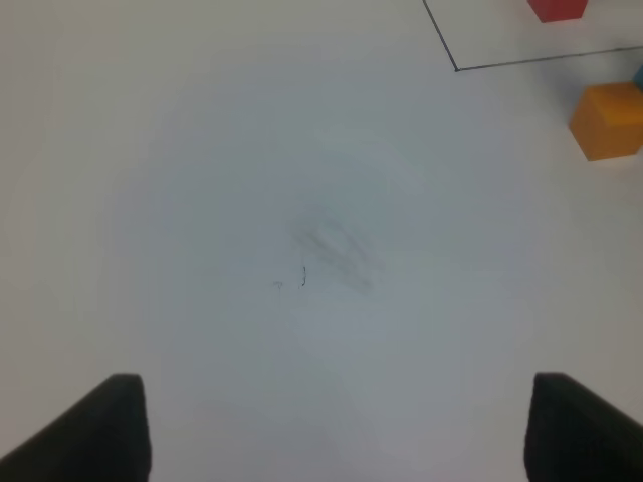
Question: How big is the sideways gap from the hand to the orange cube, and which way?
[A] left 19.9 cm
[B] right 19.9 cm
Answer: B

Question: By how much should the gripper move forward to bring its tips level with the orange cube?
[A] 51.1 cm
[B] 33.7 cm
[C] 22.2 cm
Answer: B

